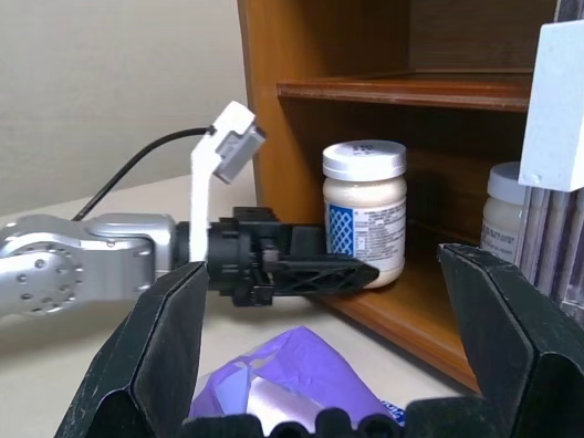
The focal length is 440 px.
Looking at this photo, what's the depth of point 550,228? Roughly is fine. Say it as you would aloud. Eight inches.
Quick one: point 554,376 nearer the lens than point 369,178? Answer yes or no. Yes.
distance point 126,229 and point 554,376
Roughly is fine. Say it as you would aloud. Nine inches.
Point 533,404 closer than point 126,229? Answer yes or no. Yes.
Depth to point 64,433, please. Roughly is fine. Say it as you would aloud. Two inches.
